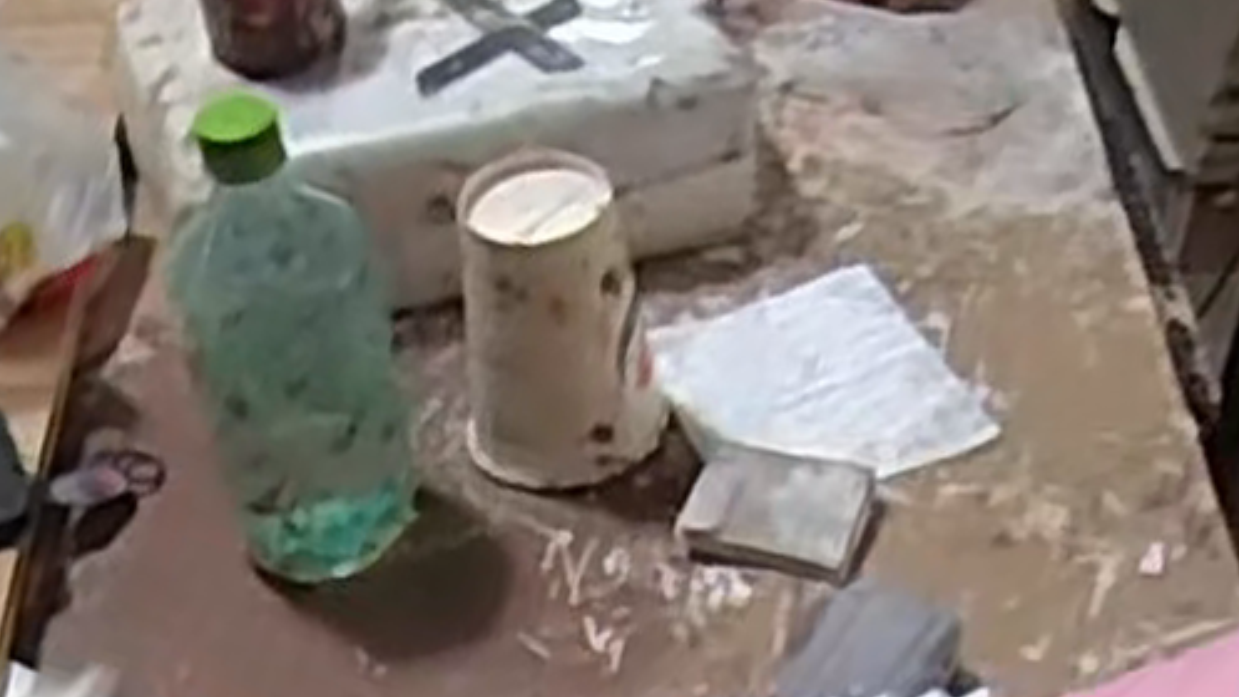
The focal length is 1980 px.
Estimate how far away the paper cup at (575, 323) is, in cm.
82.7
